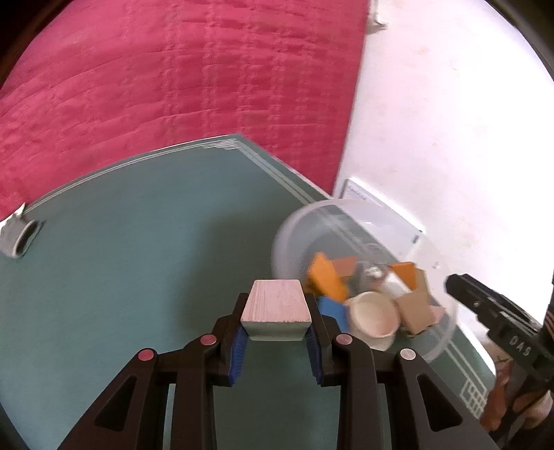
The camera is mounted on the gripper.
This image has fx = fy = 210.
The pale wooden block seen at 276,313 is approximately 3.2 cm in width.
